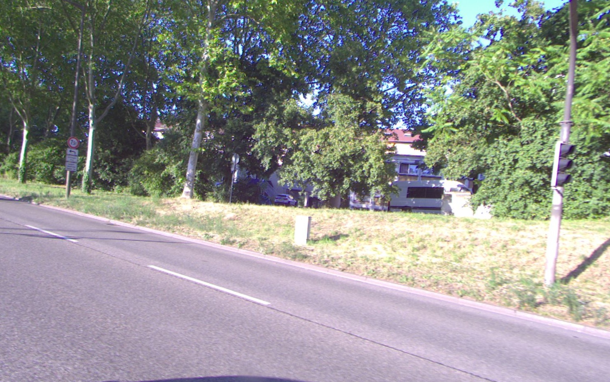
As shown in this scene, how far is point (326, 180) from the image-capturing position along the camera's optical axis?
21.2 meters

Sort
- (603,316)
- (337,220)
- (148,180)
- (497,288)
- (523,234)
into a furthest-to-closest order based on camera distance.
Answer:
1. (148,180)
2. (337,220)
3. (523,234)
4. (497,288)
5. (603,316)

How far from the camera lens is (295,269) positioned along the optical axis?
982 cm

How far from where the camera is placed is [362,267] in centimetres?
965

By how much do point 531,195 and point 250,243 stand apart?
40.7 ft

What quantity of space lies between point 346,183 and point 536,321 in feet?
48.0

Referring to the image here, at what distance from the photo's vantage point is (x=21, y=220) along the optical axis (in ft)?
40.2

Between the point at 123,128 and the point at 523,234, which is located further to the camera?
the point at 123,128

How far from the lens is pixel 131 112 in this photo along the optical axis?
3973 cm

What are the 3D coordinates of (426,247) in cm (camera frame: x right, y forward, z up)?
(347, 1179, -155)

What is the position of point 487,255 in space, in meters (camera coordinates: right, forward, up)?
(4.83, 10.98, -1.64)

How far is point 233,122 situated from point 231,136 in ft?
5.32

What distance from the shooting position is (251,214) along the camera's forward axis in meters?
16.4

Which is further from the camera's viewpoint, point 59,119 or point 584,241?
point 59,119

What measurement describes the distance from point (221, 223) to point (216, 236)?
8.09 feet

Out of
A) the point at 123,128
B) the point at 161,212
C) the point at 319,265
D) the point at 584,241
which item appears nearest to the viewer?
the point at 319,265

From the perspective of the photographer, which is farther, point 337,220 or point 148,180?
point 148,180

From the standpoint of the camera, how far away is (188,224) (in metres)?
14.2

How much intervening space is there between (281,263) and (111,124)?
34.7 meters

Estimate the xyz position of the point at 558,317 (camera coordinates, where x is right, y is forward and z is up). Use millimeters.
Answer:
(4414, 7226, -2123)

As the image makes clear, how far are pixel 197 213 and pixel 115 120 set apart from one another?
27555mm

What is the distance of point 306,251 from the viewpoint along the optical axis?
10.7m

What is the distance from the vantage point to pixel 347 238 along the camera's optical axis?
1302 centimetres
